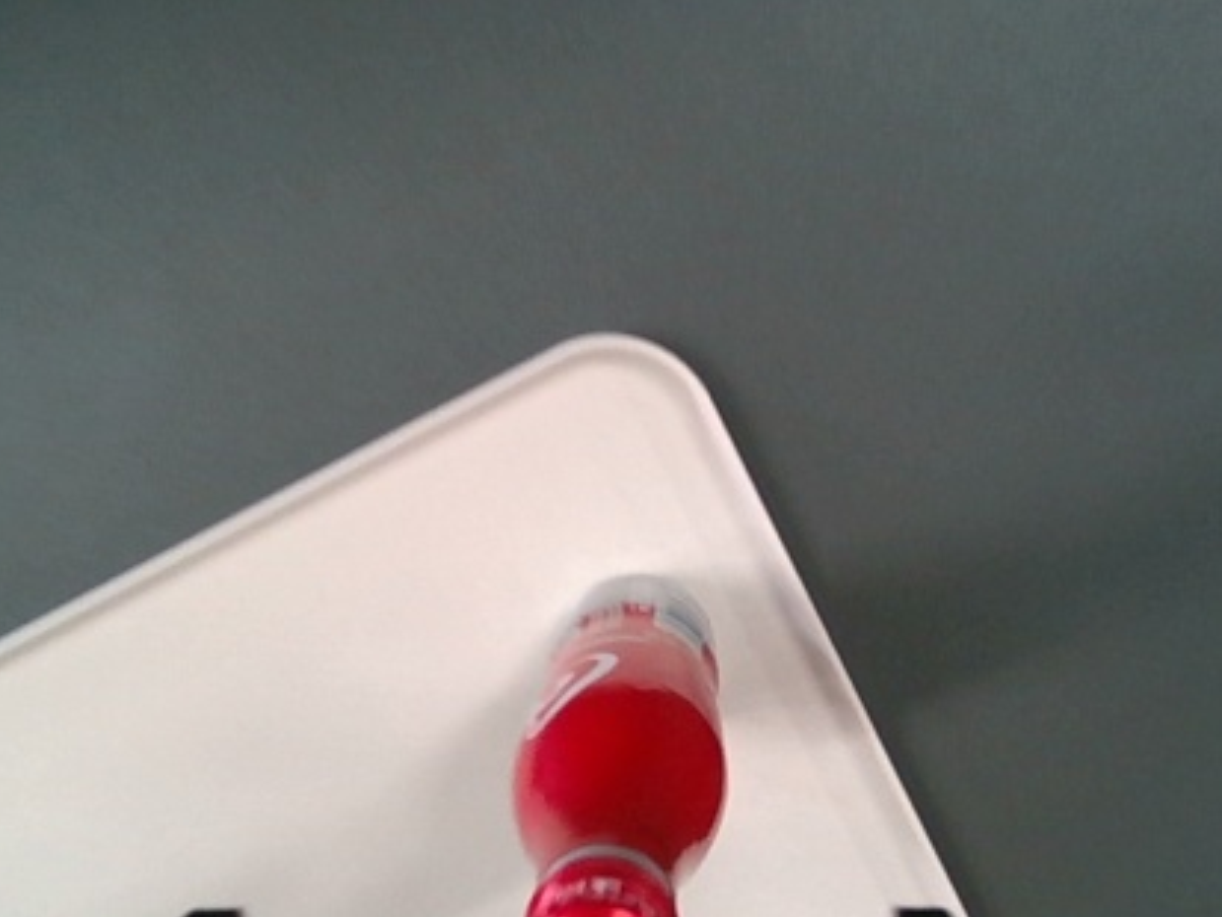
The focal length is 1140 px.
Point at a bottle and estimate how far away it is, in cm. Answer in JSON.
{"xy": [619, 785], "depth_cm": 24.1}
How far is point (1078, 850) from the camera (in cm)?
38.9
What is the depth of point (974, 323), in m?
0.35
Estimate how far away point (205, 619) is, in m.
0.37
